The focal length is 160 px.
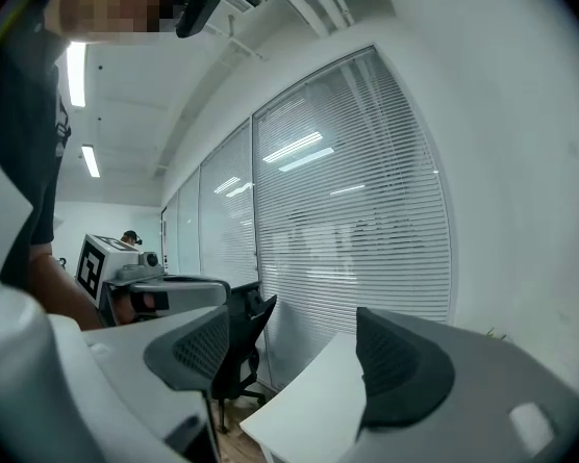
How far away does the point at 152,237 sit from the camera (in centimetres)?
354.5

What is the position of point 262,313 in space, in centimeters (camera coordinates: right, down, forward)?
(-14.1, 43.8, 77.7)

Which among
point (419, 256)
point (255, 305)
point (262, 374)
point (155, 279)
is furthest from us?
point (262, 374)

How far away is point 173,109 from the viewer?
6.122ft

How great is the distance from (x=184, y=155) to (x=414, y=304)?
142.97 inches

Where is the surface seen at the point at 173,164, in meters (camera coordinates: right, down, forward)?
(-2.736, -1.563, 3.040)

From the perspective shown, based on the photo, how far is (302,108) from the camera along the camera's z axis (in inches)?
36.87

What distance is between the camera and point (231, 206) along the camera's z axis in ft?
4.553

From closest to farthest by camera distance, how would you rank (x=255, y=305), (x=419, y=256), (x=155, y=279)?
1. (x=155, y=279)
2. (x=419, y=256)
3. (x=255, y=305)

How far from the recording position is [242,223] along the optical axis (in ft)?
4.194

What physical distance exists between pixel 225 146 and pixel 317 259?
60.81 inches

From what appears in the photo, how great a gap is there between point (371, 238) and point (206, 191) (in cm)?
184.3

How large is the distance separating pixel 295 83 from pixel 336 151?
75.0cm

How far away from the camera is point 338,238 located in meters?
0.796

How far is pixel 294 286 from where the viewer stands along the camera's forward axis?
961mm

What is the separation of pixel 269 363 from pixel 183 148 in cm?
370.5

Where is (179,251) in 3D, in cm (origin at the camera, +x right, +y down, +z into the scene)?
(-196.2, 35.9, 247.2)

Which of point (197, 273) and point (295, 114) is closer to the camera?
point (295, 114)

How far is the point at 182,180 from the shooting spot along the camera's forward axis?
7.928 ft

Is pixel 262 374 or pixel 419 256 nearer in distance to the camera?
pixel 419 256

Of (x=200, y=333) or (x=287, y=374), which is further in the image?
(x=287, y=374)

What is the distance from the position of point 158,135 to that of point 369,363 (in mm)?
4022

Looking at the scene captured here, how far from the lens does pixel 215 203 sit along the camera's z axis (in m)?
1.610
